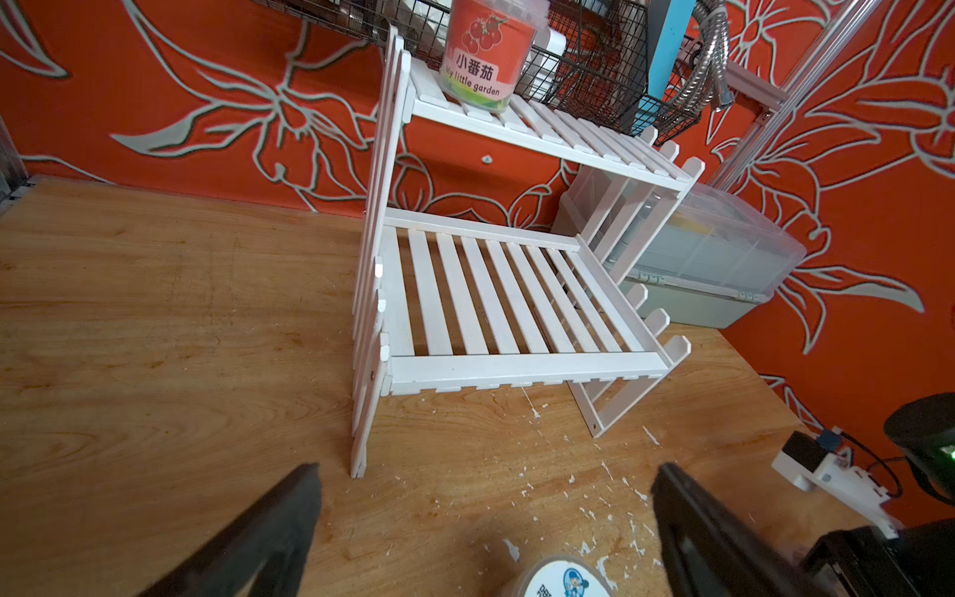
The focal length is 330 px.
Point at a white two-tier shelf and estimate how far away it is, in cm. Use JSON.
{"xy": [517, 367], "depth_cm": 26.5}
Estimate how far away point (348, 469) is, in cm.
30.5
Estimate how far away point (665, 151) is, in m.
0.362
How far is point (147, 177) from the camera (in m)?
0.481
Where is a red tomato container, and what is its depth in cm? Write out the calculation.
Position in the image: (485, 52)
Edge pixels: (446, 42), (526, 57)
Size in the image = sqrt((526 - 446)^2 + (57 - 42)^2) = 81 px
Real size: about 5.5 cm
Depth = focal length * real size / size in the image = 330 * 5.5 / 81 = 22.4 cm
